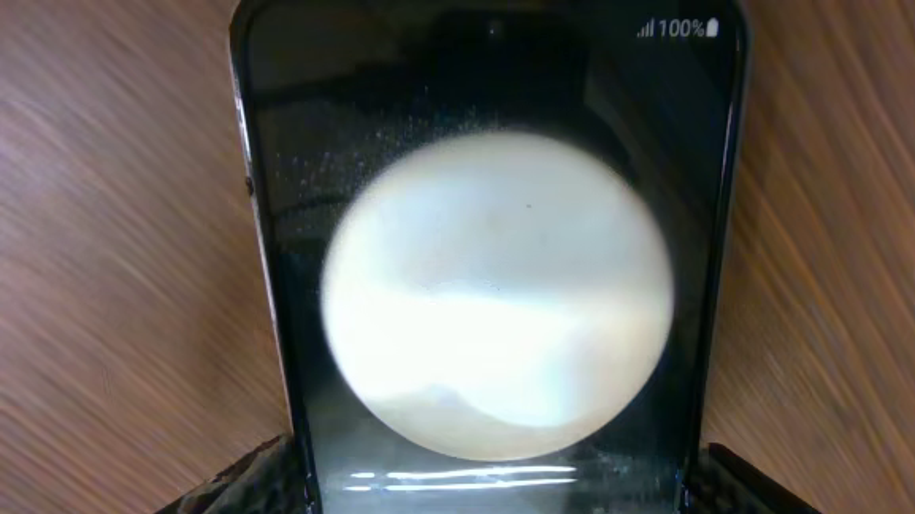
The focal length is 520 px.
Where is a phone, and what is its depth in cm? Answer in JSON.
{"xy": [536, 110], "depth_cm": 7.3}
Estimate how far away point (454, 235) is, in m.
0.08
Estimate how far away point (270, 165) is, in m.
0.07
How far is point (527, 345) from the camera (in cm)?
8.3
